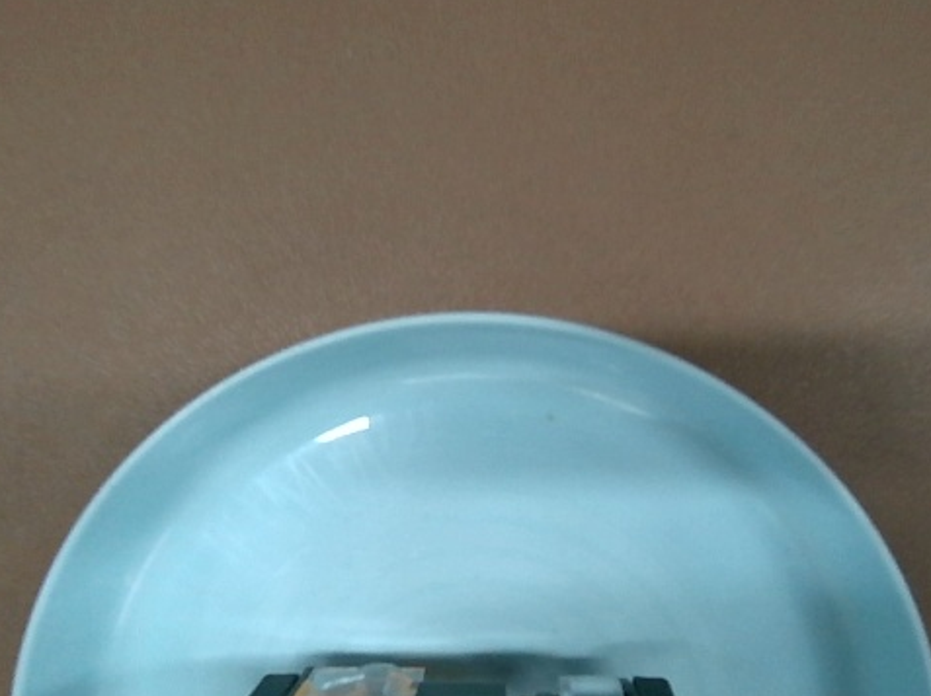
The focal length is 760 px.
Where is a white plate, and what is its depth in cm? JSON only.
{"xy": [529, 500], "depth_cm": 15.8}
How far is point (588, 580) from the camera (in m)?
0.159
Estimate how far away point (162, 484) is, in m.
0.151
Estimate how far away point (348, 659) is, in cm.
16.1
